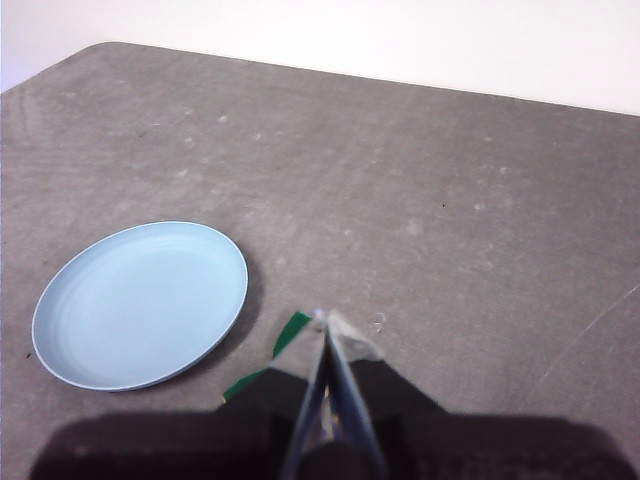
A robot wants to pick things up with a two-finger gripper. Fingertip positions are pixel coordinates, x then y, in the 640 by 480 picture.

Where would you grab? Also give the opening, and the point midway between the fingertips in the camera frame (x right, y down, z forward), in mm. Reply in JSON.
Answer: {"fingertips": [[130, 328], [145, 405]], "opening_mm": 86, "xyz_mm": [-172, 113, 408]}

